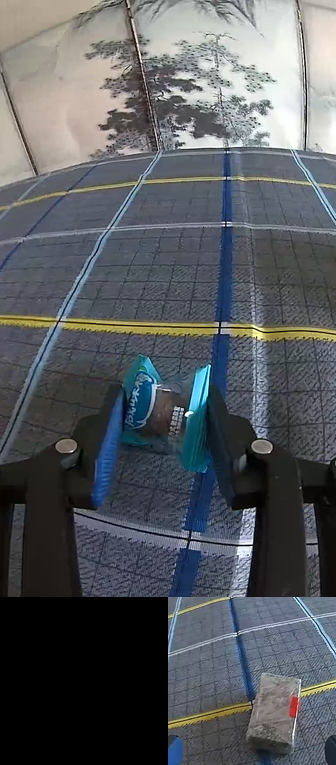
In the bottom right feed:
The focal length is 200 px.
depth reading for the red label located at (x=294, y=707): 5.8 inches
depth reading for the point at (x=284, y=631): 9.5 inches
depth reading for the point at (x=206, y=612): 11.9 inches
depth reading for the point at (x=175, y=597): 14.6 inches
